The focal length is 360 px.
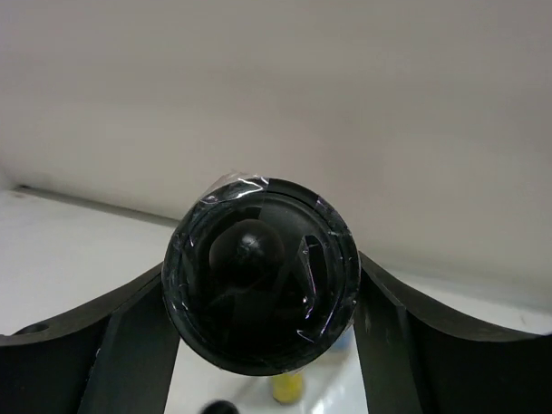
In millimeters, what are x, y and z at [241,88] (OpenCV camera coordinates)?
(-42, -146, 444)

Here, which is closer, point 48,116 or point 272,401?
point 272,401

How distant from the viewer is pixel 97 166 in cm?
64.5

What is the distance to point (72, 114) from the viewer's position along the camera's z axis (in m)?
0.577

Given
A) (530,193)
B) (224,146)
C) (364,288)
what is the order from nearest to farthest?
(364,288), (530,193), (224,146)

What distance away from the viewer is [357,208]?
0.510m

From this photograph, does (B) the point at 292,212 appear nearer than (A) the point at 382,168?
Yes

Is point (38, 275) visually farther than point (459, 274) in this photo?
Yes

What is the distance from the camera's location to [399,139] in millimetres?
420

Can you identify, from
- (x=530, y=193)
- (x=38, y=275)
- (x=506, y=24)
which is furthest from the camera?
(x=38, y=275)

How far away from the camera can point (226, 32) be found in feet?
1.324

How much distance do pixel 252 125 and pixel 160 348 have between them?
397 millimetres

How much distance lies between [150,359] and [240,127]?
0.411m

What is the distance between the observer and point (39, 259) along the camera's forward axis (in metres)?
0.609

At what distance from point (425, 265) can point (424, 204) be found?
120 millimetres

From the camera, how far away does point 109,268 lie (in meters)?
0.585

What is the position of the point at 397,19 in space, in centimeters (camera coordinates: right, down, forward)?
(11.6, -17.9, 33.9)

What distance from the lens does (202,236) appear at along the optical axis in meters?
0.113

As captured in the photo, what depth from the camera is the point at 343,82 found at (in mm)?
398

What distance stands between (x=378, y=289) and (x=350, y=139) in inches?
14.37

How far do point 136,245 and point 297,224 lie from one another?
0.564 meters

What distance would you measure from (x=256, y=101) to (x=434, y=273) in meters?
0.365

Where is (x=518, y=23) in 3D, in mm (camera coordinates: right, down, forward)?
(213, -161, 310)
